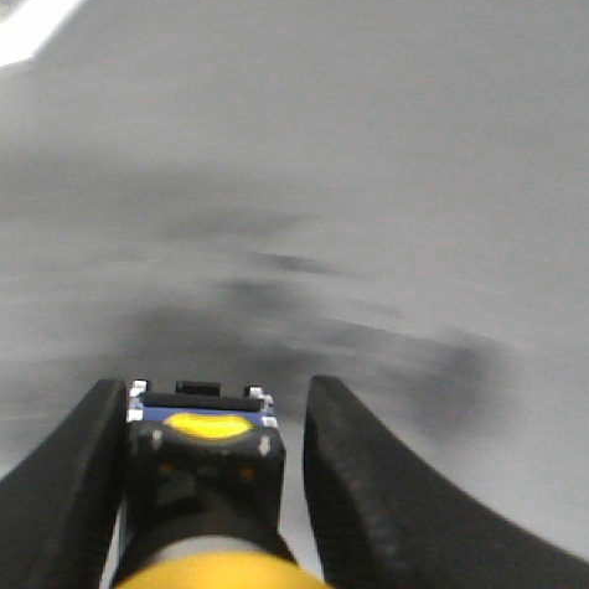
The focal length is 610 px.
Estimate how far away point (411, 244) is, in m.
0.258
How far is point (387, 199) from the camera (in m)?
0.265
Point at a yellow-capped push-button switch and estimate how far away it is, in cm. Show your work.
Location: (194, 424)
Opposite edges: (164, 423), (249, 429)
Apparent size = √((249 − 164)² + (429 − 423)²) = 85 px
Actual size ≈ 1.5 cm
Distance from the camera = focal length × actual size / apparent size = 610 × 1.5 / 85 = 10.8 cm
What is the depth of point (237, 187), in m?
0.263
